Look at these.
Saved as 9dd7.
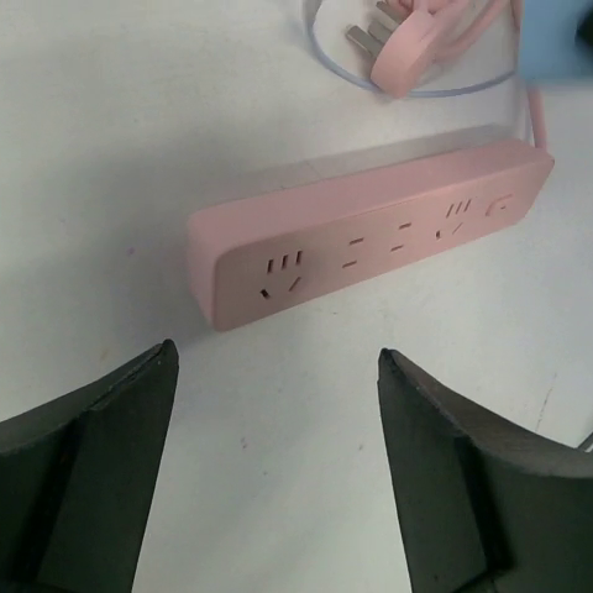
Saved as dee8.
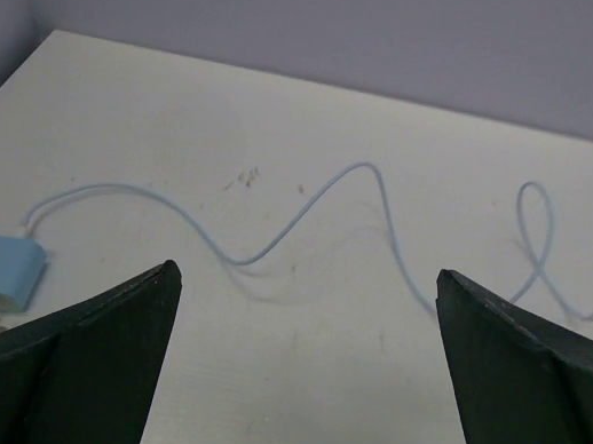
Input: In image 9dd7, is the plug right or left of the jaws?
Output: Right
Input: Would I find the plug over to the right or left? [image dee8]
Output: Left
